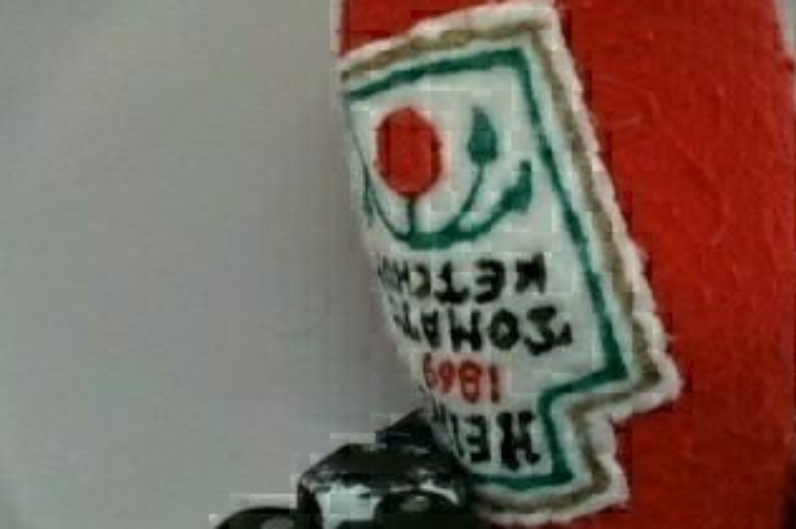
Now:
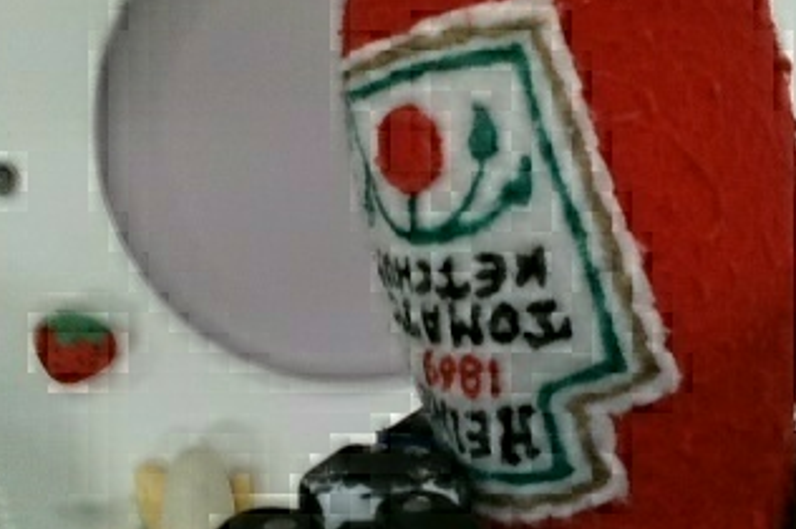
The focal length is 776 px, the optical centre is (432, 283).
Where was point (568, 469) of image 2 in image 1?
moved
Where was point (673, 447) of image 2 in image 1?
moved
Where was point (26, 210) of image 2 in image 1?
out of view
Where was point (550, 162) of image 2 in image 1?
moved
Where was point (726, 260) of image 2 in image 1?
moved
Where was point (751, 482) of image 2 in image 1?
moved
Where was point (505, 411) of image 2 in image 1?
moved
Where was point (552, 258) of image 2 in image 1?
moved
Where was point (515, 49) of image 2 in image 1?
moved
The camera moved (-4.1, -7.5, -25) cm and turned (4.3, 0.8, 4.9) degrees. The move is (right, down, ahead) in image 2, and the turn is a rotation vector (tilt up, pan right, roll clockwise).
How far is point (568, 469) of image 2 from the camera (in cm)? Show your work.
Same point in image 1: it moved, so can't triangulate
Depth ≈ 11.7 cm
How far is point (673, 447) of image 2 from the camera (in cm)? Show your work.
Same point in image 1: it moved, so can't triangulate
Depth ≈ 11.5 cm
